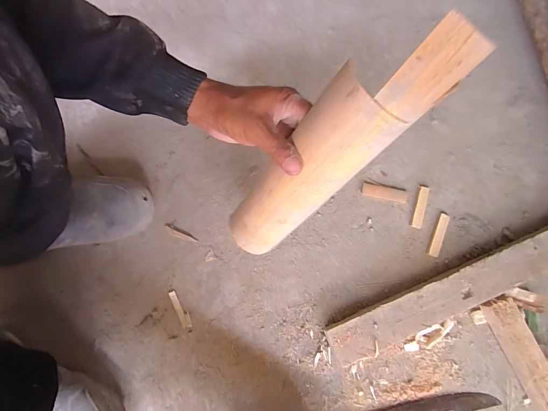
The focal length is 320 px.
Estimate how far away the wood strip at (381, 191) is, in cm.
52.7
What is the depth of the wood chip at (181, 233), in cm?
51.1
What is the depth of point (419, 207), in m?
0.52
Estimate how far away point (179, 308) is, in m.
0.48
